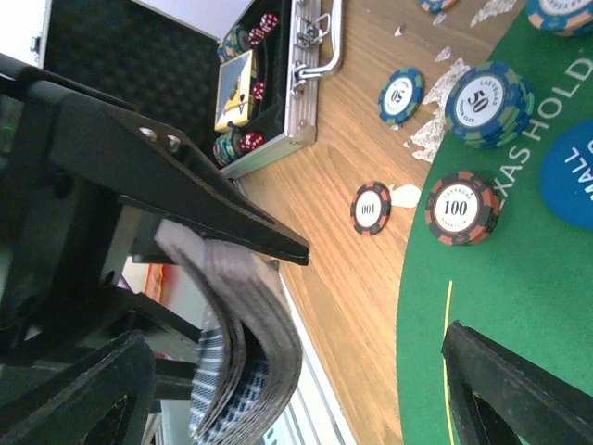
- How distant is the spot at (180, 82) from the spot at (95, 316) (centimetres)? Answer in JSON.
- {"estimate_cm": 43.0}
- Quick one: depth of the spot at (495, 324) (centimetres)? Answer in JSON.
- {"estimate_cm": 18.1}
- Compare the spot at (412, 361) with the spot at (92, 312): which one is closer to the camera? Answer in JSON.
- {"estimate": "spot at (92, 312)"}
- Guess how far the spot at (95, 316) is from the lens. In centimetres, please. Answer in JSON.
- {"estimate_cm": 13.6}
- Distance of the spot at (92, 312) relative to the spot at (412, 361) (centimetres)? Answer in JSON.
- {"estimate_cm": 17.8}
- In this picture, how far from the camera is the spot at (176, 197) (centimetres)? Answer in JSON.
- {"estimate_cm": 10.2}
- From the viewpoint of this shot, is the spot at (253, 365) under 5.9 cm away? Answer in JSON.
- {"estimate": false}
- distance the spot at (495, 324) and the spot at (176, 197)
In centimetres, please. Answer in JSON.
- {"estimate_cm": 16.6}
